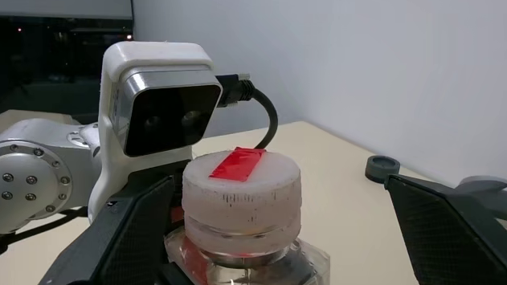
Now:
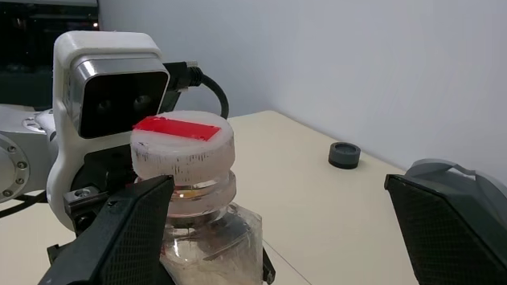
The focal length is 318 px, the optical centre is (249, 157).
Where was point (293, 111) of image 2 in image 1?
[327, 122]
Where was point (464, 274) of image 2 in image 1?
on the gripper
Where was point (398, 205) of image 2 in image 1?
on the gripper
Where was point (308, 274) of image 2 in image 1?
out of view
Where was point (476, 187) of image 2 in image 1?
out of view
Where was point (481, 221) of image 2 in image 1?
on the gripper
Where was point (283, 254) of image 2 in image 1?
hidden
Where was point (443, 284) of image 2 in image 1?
on the gripper
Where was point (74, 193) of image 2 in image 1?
hidden
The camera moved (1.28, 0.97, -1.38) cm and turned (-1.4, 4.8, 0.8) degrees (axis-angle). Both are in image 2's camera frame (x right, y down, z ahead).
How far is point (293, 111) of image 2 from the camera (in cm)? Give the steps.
Same point in image 1: (327, 122)
Lens distortion: small
With the camera's turn undone = (327, 122) rotated by (1.4, -4.8, -0.8) degrees = (299, 114)
Disparity in x = 299 - 293 = 6 px, too small to triangulate
Depth ≈ 83.8 cm
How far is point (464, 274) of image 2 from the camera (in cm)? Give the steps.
Same point in image 1: it moves with the camera, so can't triangulate
Depth ≈ 6.7 cm
